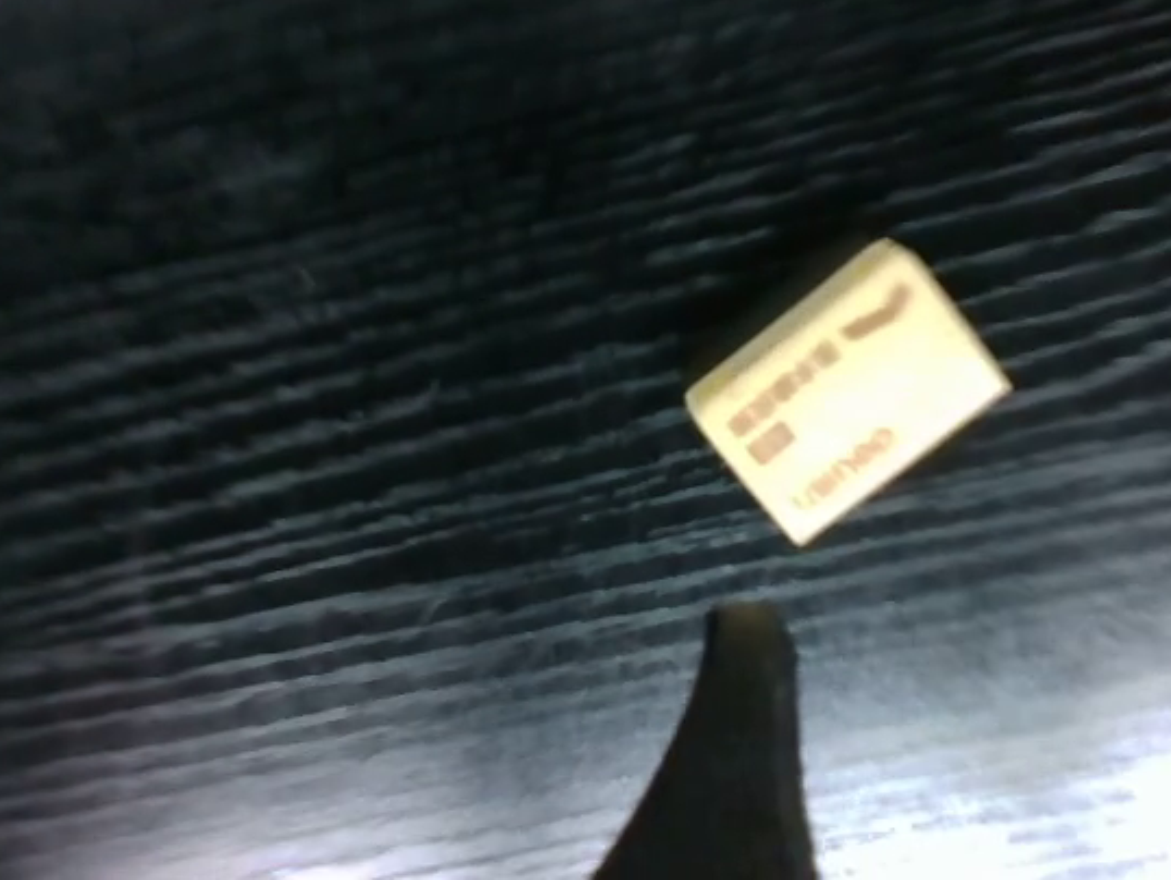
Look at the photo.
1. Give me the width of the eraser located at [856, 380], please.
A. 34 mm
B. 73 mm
A
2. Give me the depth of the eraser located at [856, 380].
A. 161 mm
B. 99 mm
A
